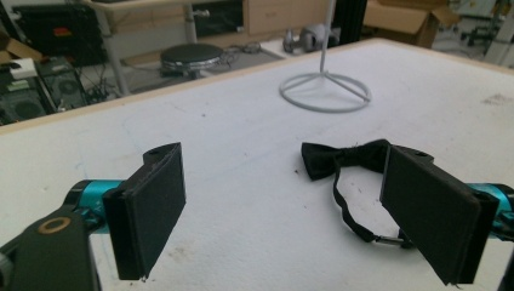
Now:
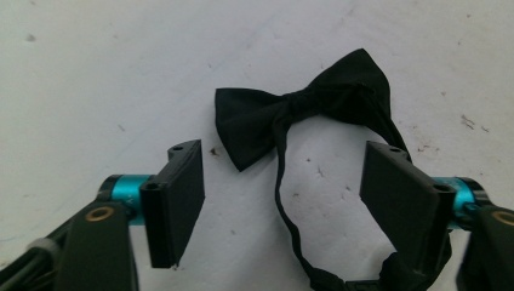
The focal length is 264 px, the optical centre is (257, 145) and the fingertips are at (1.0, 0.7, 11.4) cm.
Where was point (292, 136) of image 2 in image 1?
[343, 172]
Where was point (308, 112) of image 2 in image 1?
[353, 159]
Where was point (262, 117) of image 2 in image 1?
[327, 155]
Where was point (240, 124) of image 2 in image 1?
[315, 156]
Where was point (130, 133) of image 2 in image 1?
[249, 157]
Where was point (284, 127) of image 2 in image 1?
[339, 163]
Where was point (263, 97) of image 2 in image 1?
[329, 148]
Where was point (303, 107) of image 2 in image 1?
[351, 156]
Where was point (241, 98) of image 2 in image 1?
[317, 147]
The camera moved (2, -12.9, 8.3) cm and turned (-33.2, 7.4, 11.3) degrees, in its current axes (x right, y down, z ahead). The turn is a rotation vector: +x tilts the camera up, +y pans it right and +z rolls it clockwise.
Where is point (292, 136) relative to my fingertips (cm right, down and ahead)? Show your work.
In image 1: (343, 172)
Lens distortion: small
Corrected for the turn = (343, 172) rotated by (33.2, -7.4, -11.3) degrees = (302, -6)
Disparity in y = -6 − 136 = -142 px
Pixels from centre = -6 − 145 = -151 px
Depth = (focal length × move down − pixels from centre × move ahead) ÷ disparity = (264 × (-12.9) − (-151) × 8.3) ÷ (-142) = (-3405.6 − (-1253.3)) ÷ (-142) = -2152.3 ÷ (-142) = 15.2 cm
Right of the camera = (x − centre x) × depth ÷ focal length = (292 − 257) × 15.2 ÷ 264 = 2.0 cm
Down from the camera = (y − centre y) × depth ÷ focal length = (136 − 145) × 15.2 ÷ 264 = -0.5 cm
From the fingertips = (right, down, depth) − fingertips = (2.0, -0.5, 15.2) − (1.0, 0.7, 11.4) = (1.0, -1.2, 3.8) cm
Would the fingertips close on that exact spot? no
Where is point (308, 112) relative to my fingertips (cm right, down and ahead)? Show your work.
In image 1: (353, 159)
Lens distortion: small
Corrected for the turn = (353, 159) rotated by (33.2, -7.4, -11.3) degrees = (312, -25)
Disparity in y = -25 − 112 = -137 px
Pixels from centre = -25 − 145 = -170 px
Depth = (focal length × move down − pixels from centre × move ahead) ÷ disparity = (264 × (-12.9) − (-170) × 8.3) ÷ (-137) = (-3405.6 − (-1411)) ÷ (-137) = -1994.6 ÷ (-137) = 14.6 cm
Right of the camera = (x − centre x) × depth ÷ focal length = (308 − 257) × 14.6 ÷ 264 = 2.8 cm
Down from the camera = (y − centre y) × depth ÷ focal length = (112 − 145) × 14.6 ÷ 264 = -1.8 cm
From the fingertips = (right, down, depth) − fingertips = (2.8, -1.8, 14.6) − (1.0, 0.7, 11.4) = (1.8, -2.5, 3.2) cm
Would the fingertips close on that exact spot? no
